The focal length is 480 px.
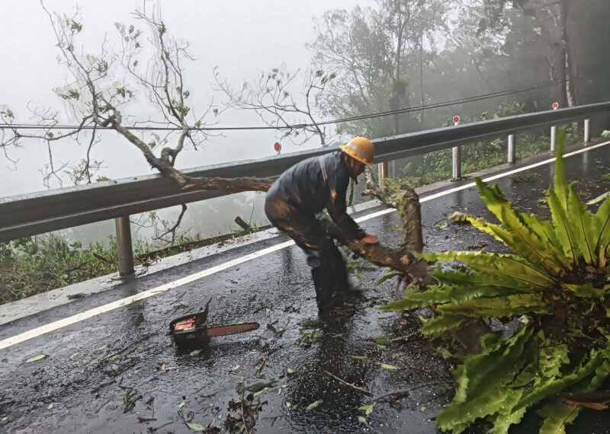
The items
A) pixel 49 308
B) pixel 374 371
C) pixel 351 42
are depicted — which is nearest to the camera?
pixel 374 371

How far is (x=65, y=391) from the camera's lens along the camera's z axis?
9.76 feet

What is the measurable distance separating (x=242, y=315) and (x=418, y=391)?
1.73 m

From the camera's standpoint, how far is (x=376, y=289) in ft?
13.9

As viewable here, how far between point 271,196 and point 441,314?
5.70ft

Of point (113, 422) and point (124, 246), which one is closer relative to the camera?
point (113, 422)

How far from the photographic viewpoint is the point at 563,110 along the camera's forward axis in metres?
11.9

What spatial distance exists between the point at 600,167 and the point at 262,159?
270 inches

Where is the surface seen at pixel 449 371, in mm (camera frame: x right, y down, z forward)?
(846, 904, 2816)

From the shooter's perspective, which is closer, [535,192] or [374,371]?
[374,371]

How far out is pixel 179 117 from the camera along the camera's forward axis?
8805mm

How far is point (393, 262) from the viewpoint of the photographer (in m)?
3.48

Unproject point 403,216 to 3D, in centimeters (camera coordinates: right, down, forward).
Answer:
(78, 0, 381)

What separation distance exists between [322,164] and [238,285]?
5.07 feet

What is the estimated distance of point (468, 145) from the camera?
67.4 ft

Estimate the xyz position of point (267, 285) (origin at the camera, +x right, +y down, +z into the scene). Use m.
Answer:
(-0.36, 0.66, 4.58)

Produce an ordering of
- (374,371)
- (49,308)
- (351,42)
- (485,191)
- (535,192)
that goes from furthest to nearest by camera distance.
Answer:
1. (351,42)
2. (535,192)
3. (49,308)
4. (374,371)
5. (485,191)

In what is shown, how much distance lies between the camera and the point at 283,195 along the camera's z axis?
396 centimetres

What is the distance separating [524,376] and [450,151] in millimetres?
22163

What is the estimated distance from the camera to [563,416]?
2227mm

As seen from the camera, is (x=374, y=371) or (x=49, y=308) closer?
(x=374, y=371)

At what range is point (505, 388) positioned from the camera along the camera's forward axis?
7.77ft

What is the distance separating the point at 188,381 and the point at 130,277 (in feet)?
8.02
